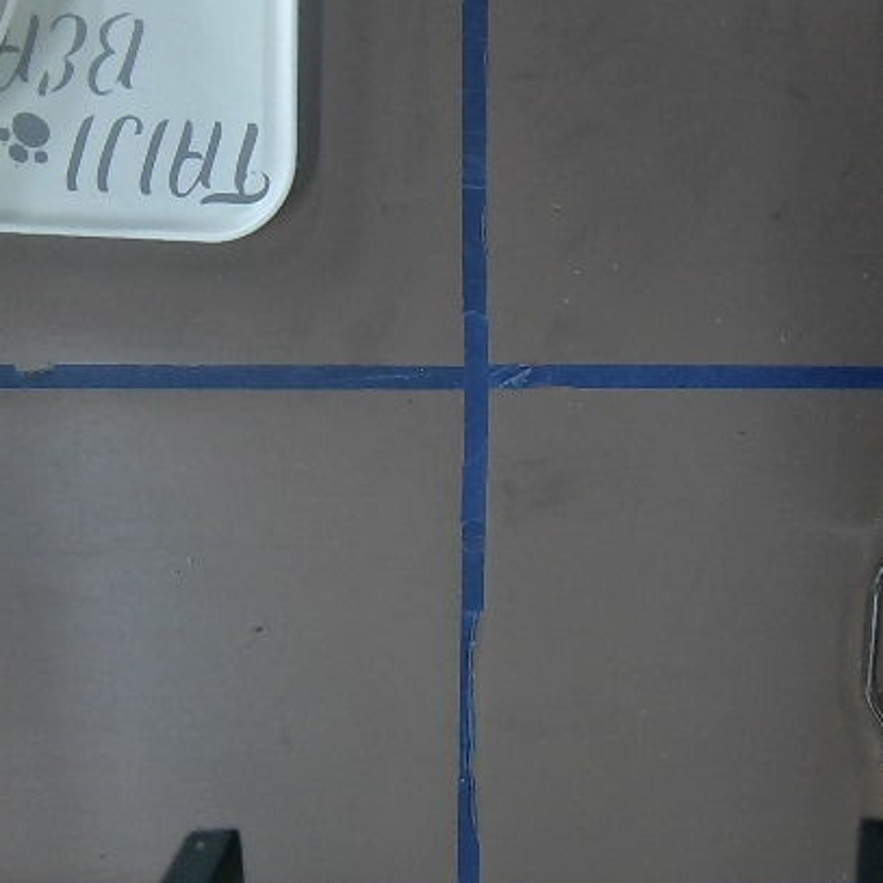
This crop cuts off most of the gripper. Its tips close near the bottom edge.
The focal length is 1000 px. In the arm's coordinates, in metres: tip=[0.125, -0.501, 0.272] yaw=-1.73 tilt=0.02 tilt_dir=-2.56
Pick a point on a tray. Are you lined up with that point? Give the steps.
Tray: at (129, 113)
Going straight down, the gripper lands at: (488, 548)
Error right in the image ~ -0.140 m
Error up in the image ~ 0.181 m
Image right, in the arm's axes = (cos(yaw), sin(yaw)) = (cos(-1.73), sin(-1.73)) = (-0.159, -0.987)
Image up, in the arm's axes = (-sin(yaw), cos(yaw)) = (0.987, -0.159)
Move = error right * image right + error up * image up = -0.140 * (-0.159, -0.987) + 0.181 * (0.987, -0.159) = (0.201, 0.109) m
New position = tip + move = (0.125, -0.501) + (0.201, 0.109) = (0.326, -0.392) m
Length of the move = sqrt(0.201**2 + 0.109**2) = 0.229 m
Lined up (within 0.02 m)? 0.229 >= 0.02, so no
